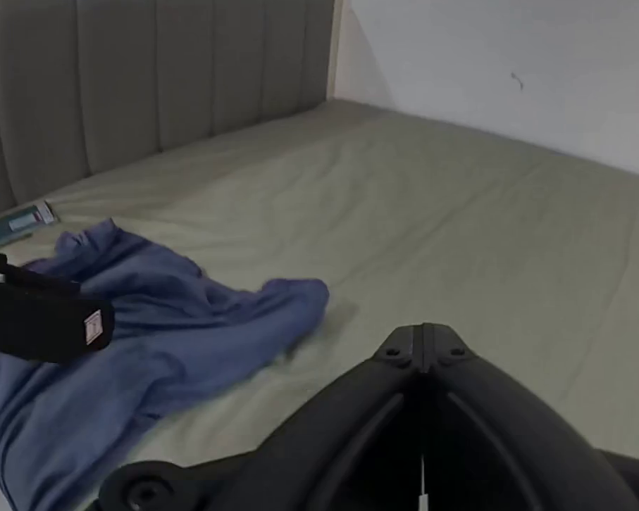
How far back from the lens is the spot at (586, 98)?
0.798 metres
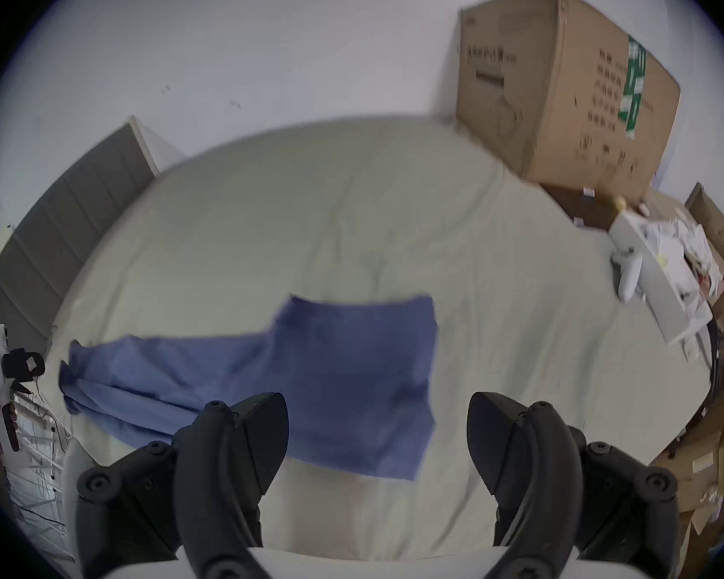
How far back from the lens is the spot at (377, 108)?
0.805 metres
